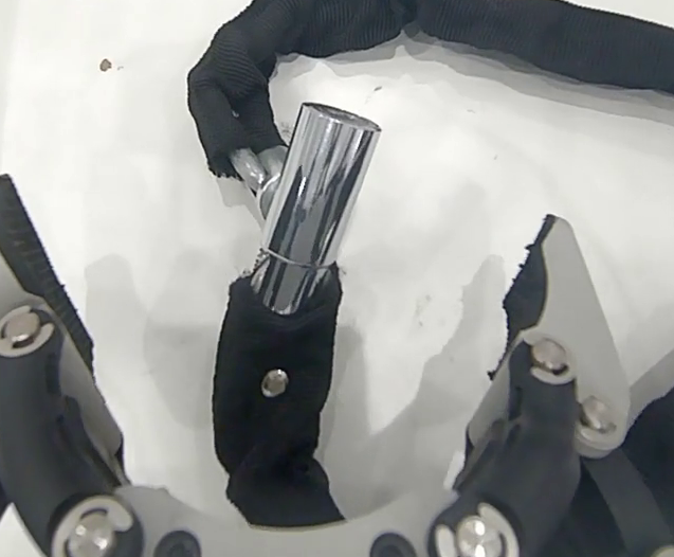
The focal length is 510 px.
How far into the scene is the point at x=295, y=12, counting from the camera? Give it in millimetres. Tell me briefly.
Looking through the camera, the point at x=295, y=12 is about 152 mm away.
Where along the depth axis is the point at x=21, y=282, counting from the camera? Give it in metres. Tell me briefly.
The point at x=21, y=282 is at a depth of 0.089 m.
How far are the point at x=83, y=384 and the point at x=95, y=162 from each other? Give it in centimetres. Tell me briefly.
The estimated distance from the point at x=95, y=162 to the point at x=83, y=384 is 10.1 cm.
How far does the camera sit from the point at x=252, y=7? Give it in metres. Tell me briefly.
The estimated depth of the point at x=252, y=7 from the camera is 0.152 m.
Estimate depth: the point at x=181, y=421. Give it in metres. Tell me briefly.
The z-distance from the camera to the point at x=181, y=421 is 0.145 m.
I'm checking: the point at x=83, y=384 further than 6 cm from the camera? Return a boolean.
true
